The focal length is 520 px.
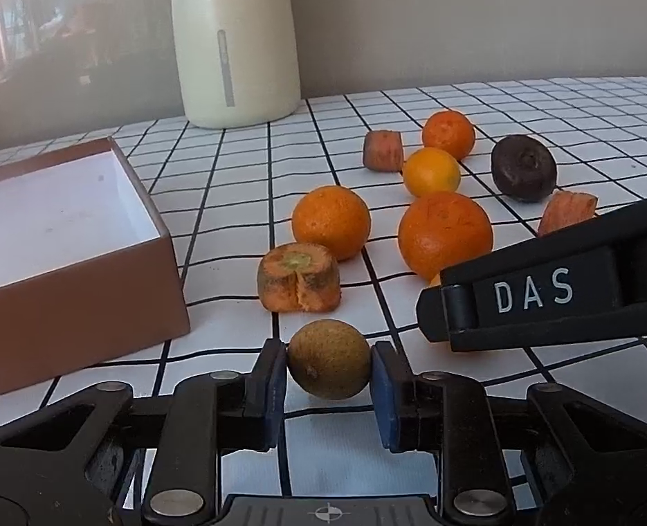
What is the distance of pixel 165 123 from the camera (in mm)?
587

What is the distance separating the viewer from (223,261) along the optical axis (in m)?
0.271

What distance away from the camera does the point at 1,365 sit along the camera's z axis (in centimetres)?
17.8

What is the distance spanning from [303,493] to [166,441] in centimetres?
7.7

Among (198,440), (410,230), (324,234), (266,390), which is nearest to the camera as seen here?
(198,440)

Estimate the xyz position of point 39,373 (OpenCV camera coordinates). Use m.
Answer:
(-0.117, 0.047, 0.188)

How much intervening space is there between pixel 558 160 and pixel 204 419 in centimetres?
35.6

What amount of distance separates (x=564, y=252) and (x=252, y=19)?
0.480 metres

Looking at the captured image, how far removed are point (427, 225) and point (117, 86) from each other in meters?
0.552

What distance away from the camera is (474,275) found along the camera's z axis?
0.338 feet

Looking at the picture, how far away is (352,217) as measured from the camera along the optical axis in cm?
24.8

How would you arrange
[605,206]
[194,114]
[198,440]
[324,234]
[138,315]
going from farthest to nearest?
[194,114]
[605,206]
[324,234]
[138,315]
[198,440]

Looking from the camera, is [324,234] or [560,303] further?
[324,234]

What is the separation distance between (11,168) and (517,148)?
349 millimetres

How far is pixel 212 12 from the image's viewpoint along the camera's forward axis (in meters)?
0.464

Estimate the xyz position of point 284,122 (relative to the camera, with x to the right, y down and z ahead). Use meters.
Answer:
(-0.041, -0.144, 0.522)

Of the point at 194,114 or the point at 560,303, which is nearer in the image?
the point at 560,303

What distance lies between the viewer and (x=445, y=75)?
64.8cm

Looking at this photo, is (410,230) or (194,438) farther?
(410,230)

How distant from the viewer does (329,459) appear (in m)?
0.153

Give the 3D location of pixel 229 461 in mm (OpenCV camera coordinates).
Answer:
(-30, 63, 154)

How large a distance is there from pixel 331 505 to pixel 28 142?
73.6 centimetres

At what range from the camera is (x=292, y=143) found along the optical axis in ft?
1.481
